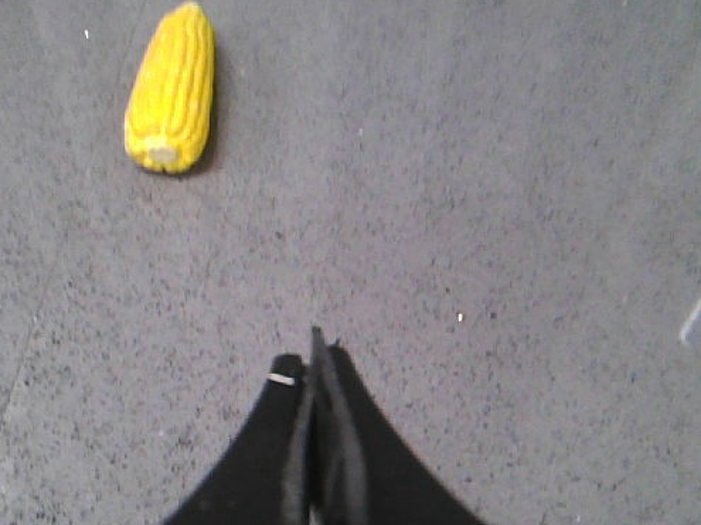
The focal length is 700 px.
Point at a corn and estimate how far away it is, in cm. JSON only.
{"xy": [166, 120], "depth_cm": 41.8}
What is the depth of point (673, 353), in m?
0.356
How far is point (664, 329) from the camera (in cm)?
36.6
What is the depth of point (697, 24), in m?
0.594
